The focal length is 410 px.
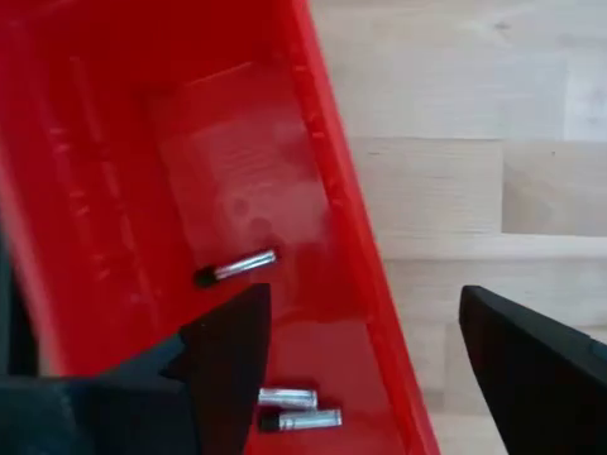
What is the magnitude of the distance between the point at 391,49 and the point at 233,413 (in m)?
0.193

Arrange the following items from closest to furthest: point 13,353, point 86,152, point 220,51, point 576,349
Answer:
1. point 576,349
2. point 86,152
3. point 220,51
4. point 13,353

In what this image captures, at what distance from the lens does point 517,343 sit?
0.075 meters

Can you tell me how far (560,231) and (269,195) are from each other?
149mm

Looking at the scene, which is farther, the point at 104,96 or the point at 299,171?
the point at 299,171

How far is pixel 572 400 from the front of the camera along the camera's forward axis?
0.061 metres

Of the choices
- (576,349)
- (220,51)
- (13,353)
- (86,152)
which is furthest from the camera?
(13,353)

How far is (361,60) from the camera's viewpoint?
0.699 feet

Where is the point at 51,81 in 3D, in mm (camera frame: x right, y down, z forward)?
(-95, -55, 157)

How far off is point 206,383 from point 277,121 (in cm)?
16.5

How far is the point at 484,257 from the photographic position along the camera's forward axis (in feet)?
0.673

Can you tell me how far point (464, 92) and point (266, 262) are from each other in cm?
13.4

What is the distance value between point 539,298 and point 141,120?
220 millimetres

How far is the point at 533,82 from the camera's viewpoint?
0.668 ft

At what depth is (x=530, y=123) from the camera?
8.02 inches

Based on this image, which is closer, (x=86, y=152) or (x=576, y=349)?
(x=576, y=349)

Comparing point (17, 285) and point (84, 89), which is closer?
point (84, 89)

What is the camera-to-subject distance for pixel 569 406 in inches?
2.42

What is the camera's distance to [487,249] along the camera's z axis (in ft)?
0.673

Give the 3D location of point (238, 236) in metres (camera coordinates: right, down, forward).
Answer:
(-0.034, 0.005, 0.216)

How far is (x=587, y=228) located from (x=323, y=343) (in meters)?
0.146

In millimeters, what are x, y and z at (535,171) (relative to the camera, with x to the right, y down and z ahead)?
(118, -29, 203)

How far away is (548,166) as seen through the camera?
20.2cm
